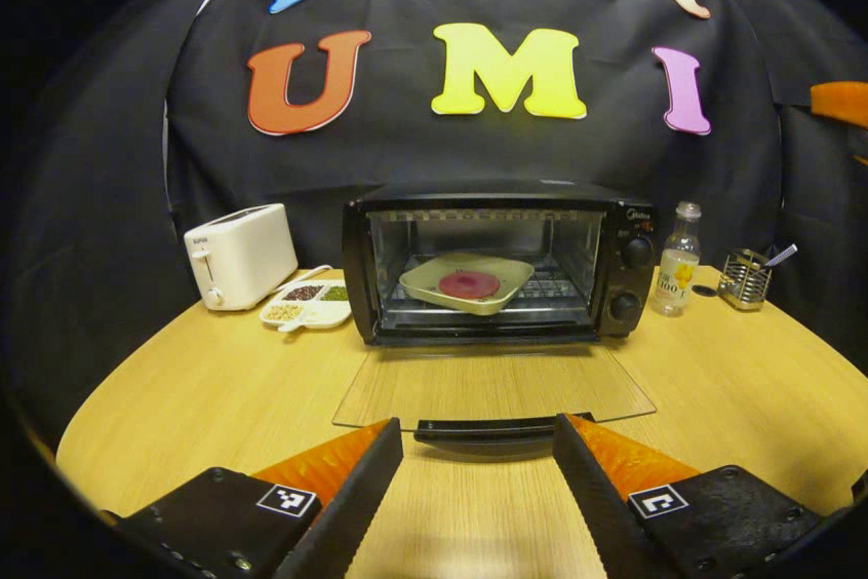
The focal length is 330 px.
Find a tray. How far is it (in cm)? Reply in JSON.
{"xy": [512, 270], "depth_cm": 43.6}
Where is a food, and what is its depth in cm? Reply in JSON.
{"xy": [471, 285], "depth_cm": 39.5}
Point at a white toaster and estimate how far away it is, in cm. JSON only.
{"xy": [238, 247], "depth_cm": 39.6}
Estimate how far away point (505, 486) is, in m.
0.200
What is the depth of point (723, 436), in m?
0.215
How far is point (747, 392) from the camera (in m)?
0.264
